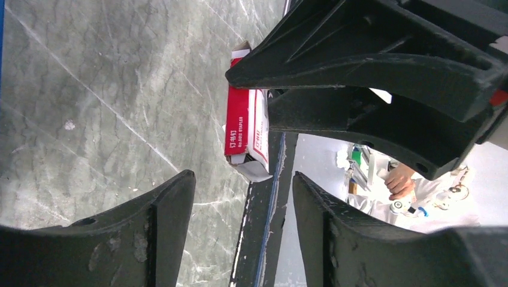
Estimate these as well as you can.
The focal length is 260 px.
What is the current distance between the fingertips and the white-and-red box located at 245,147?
1.9 centimetres
